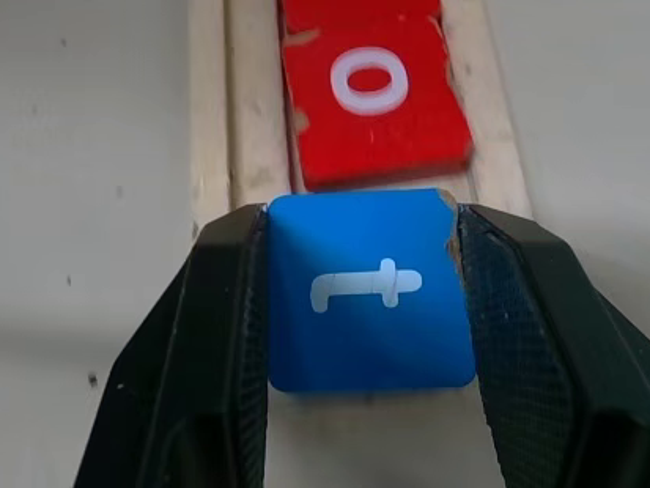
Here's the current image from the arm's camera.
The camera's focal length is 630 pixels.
On screen, must the red letter block near (372,98) move down or up to reach the blue tile? down
Given a 1 centimetre finger opening, is the red letter block near (372,98) narrow enough? no
